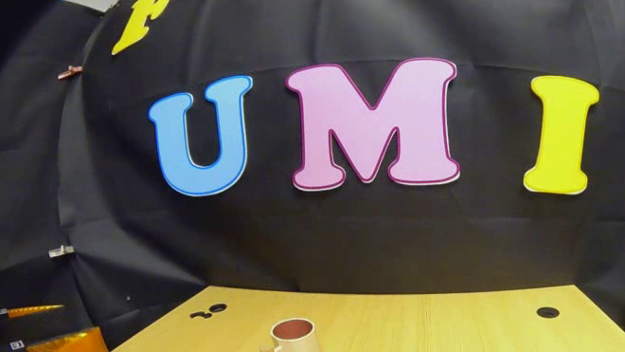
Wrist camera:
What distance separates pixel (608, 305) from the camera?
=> approx. 438mm
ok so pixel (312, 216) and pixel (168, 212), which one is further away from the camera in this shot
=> pixel (168, 212)
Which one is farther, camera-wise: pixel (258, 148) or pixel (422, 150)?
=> pixel (258, 148)
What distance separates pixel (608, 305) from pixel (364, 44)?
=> approx. 969mm
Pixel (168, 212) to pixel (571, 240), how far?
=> approx. 1088mm
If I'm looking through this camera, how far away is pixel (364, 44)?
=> approx. 599mm
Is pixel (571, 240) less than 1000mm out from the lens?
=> yes
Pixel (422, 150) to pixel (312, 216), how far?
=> approx. 299mm
